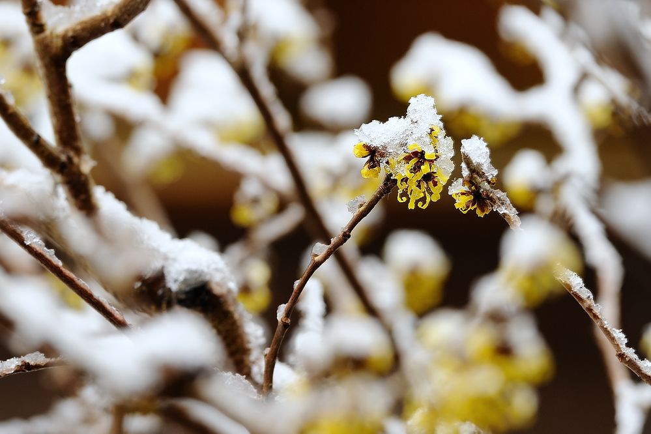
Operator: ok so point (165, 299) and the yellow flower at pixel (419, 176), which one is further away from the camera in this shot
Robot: Point (165, 299)
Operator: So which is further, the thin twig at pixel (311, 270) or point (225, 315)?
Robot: Point (225, 315)
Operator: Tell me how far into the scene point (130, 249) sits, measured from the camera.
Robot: 10.9 inches
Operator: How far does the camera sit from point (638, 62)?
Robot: 9.4 inches
